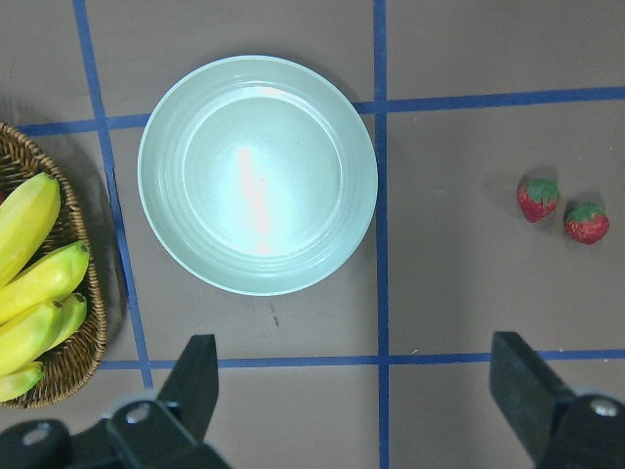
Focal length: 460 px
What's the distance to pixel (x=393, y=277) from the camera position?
41.5 cm
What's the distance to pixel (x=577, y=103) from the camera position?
36.6 cm
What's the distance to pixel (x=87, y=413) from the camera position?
47.6 cm
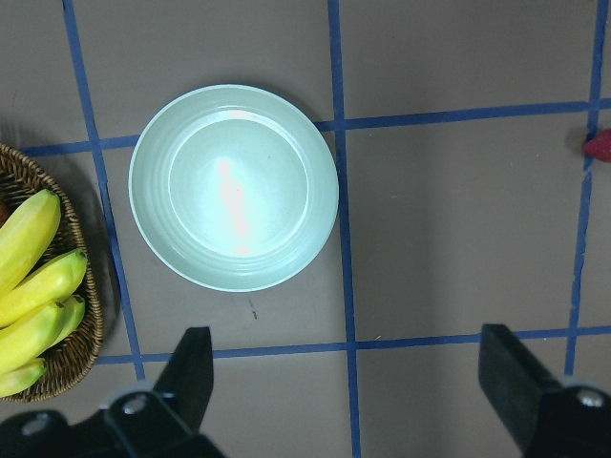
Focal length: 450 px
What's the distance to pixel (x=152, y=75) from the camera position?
41.4 cm
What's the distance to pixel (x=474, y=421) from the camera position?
51.0 cm
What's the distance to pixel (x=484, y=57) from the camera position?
40.7 cm
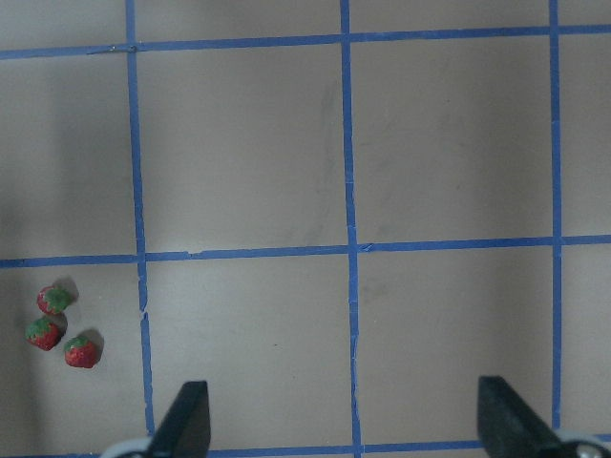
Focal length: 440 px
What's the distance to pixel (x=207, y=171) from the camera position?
50.1 cm
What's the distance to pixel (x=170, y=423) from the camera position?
11.9 cm
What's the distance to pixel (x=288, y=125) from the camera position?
49.7 cm
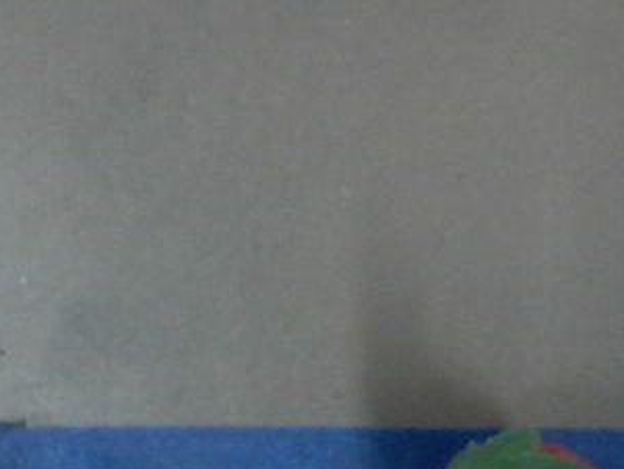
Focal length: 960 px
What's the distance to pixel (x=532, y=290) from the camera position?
15.2 cm
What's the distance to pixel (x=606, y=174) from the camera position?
14.9 cm
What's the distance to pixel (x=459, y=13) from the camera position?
14.5 cm
